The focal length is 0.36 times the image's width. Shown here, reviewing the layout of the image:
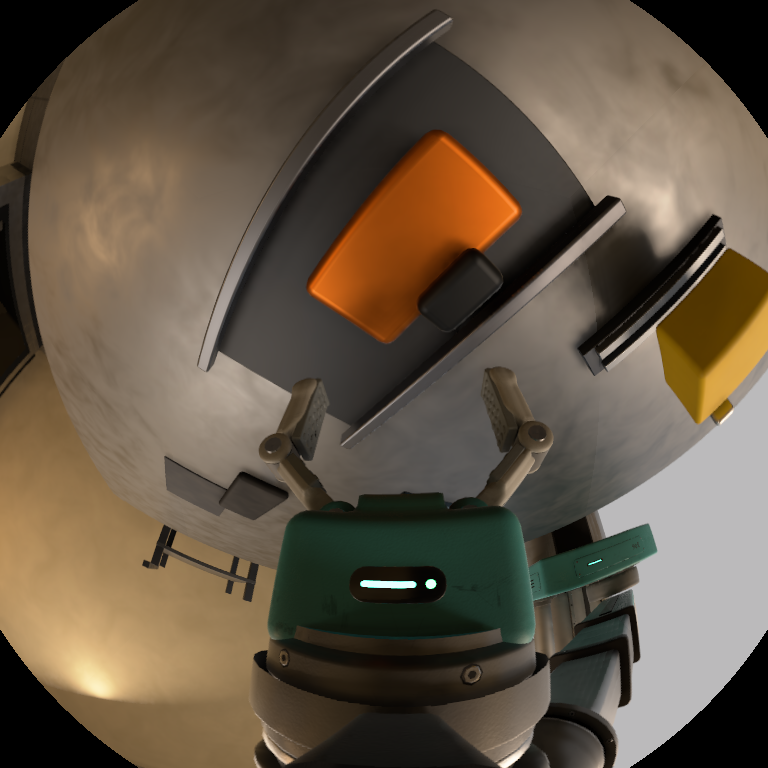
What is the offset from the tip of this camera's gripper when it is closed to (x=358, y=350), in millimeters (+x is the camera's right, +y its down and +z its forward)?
(-24, -20, 42)

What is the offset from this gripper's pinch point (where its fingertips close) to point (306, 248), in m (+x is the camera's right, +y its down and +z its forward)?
(-0.047, -0.068, 0.002)

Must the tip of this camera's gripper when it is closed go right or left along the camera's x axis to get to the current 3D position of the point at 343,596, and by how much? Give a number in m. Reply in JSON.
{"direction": "left", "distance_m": 0.016}

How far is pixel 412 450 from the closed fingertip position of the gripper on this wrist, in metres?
0.135

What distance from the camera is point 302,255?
12.4 centimetres

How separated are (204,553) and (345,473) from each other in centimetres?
229.5

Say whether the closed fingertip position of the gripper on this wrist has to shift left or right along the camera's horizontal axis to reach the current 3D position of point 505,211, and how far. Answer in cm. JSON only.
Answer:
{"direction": "right", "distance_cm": 3.8}

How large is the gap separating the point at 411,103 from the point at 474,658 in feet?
0.556

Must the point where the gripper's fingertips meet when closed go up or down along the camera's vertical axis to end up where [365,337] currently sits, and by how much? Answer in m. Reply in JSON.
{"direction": "up", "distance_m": 0.027}

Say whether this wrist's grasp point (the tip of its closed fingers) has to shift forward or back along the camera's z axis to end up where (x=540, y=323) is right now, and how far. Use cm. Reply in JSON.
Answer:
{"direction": "forward", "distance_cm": 3.1}

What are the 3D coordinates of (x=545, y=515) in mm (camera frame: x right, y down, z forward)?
(270, 220, 368)

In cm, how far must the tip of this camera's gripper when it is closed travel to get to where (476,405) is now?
10.2

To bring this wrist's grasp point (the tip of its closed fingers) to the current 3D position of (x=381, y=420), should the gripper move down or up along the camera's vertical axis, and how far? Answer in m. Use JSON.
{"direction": "down", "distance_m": 0.024}

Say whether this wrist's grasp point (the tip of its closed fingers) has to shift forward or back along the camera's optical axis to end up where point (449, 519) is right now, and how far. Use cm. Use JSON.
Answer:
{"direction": "back", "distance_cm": 6.6}

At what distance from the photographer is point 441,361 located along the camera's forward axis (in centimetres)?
14.8

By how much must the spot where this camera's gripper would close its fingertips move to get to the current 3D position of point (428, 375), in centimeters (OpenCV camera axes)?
(1.7, -0.5, 3.4)

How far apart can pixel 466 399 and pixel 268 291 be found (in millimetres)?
151

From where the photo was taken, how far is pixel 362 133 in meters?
0.084

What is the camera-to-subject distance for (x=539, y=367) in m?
0.173

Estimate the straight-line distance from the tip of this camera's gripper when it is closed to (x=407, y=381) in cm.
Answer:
4.6
